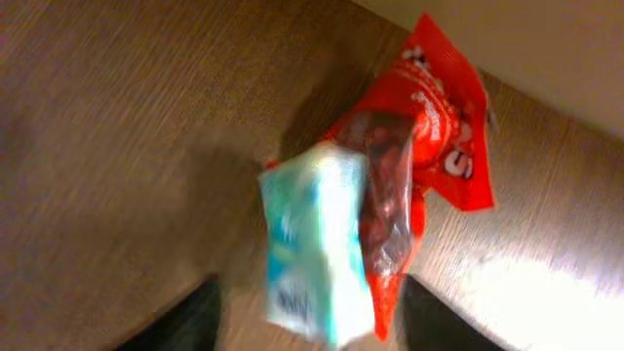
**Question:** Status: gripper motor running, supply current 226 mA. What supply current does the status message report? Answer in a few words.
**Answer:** 226 mA

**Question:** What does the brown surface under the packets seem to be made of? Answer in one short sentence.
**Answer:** It seems to be made of wood or a wood-look material.

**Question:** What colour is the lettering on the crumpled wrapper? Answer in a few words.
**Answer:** White or pale

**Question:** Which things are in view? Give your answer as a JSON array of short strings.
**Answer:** ["red wrapper", "pale blue and white packet", "brown surface", "pale beige area in the top corner", "dark blurry gripper tips"]

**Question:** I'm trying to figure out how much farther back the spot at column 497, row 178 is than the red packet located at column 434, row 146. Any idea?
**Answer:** about 5.3cm

